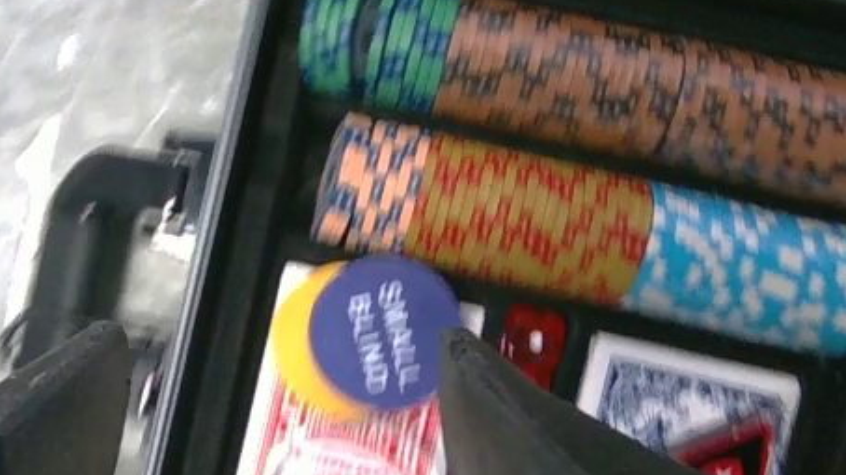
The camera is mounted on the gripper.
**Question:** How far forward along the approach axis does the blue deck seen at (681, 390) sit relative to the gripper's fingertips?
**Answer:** approx. 1.8 inches

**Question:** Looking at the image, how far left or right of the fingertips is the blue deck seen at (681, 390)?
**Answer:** right by 4.8 inches

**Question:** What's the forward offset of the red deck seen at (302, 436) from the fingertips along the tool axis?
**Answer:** approx. 1.4 inches

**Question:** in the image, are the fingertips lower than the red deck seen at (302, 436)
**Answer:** no

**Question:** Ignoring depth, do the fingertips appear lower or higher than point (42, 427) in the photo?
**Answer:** higher

